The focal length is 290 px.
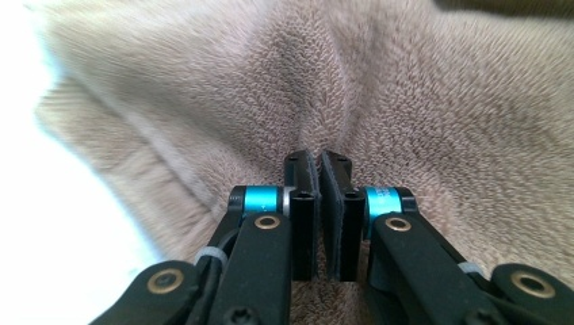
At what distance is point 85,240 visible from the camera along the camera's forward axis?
0.377ft

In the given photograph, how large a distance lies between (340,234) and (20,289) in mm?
116

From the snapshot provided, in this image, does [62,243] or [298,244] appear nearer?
[298,244]

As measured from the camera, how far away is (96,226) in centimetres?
11.8

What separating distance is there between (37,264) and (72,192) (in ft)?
0.095

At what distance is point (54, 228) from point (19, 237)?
0.012 metres

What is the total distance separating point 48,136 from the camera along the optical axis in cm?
11.4

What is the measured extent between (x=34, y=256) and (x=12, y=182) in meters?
0.034

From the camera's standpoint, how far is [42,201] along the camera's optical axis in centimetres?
11.9

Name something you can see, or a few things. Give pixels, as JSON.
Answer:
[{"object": "towel", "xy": [405, 102]}]

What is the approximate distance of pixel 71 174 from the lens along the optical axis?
110mm

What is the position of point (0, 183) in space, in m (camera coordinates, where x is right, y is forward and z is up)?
(-0.118, 0.120, -0.009)

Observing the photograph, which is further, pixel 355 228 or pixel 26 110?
pixel 26 110

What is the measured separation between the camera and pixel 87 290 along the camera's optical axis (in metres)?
0.107

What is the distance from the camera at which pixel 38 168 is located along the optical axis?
0.409ft

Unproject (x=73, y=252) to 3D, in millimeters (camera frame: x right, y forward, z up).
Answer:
(-83, 113, -35)

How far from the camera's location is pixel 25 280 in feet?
0.350

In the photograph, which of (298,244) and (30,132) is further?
(30,132)
